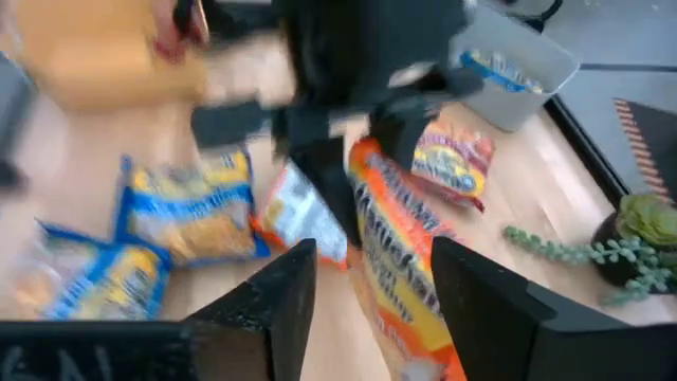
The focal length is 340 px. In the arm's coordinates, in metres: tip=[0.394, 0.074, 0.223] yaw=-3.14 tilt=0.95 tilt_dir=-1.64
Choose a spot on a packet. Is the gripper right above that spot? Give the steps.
Packet: pixel (397, 254)
Spot straight below the gripper: (322, 357)
Offset right in the picture ≈ 0.020 m
Offset up in the picture ≈ 0.017 m
Picture right, in the arm's axes = (cos(yaw), sin(yaw)) = (cos(-3.14), sin(-3.14)) = (-1.000, -0.002)
Picture up, in the arm's axes = (-sin(yaw), cos(yaw)) = (0.002, -1.000)
Move = offset right × picture right + offset up × picture up = 0.020 × (-1.000, -0.002) + 0.017 × (0.002, -1.000) = (-0.020, -0.017) m
New position = tip + move = (0.394, 0.074) + (-0.020, -0.017) = (0.374, 0.057) m
Length of the move = √((-0.020)² + (-0.017)²) = 0.026 m
Lined up (within 0.02 m)? 0.026 ≥ 0.02, so no
